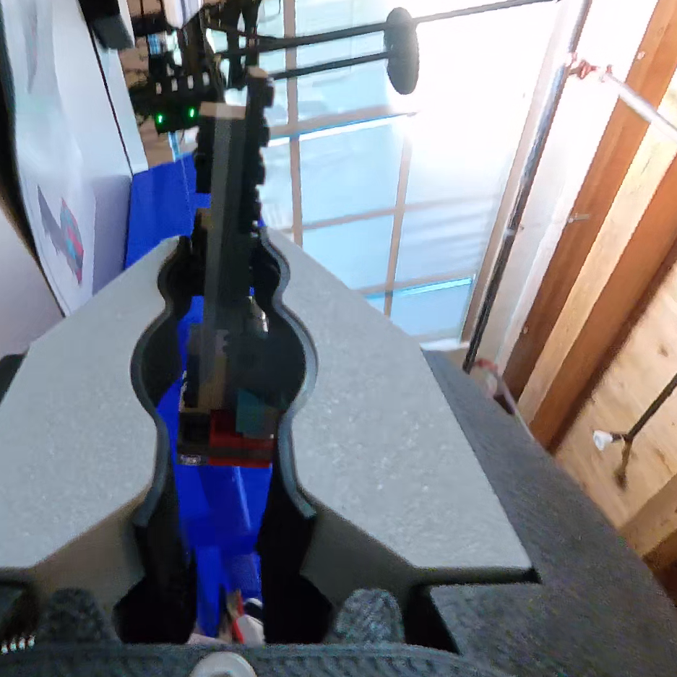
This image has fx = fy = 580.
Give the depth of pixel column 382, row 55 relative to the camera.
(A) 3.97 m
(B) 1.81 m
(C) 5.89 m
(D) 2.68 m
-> (D)
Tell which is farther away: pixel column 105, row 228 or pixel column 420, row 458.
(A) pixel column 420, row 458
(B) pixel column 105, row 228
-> (B)
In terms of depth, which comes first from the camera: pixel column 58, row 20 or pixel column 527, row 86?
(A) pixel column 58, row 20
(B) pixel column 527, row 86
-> (A)
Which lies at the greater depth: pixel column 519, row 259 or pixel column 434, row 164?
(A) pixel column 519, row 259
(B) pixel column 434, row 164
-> (A)
